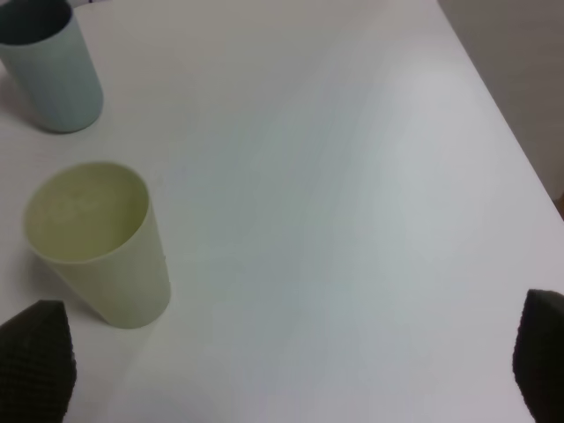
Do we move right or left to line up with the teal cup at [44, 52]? Left.
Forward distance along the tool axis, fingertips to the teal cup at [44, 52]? Roughly 0.345 meters.
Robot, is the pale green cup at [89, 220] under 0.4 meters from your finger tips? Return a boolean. True
